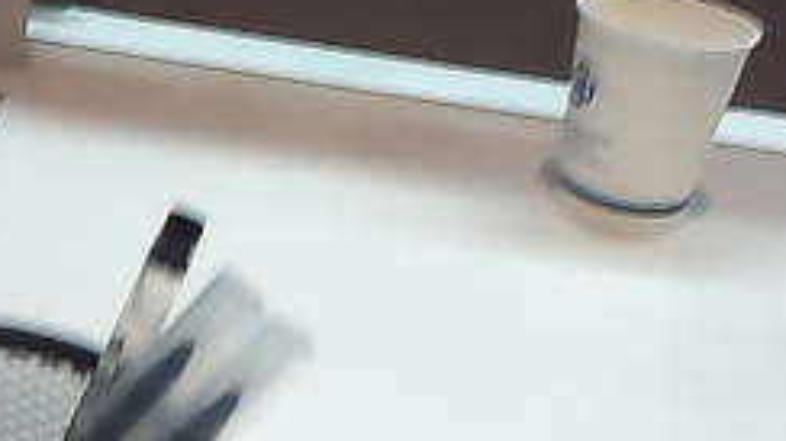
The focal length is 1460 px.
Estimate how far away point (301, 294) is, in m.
0.521
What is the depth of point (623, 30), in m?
0.563
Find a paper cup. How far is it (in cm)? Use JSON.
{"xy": [658, 49], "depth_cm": 56.1}
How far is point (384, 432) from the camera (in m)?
0.445
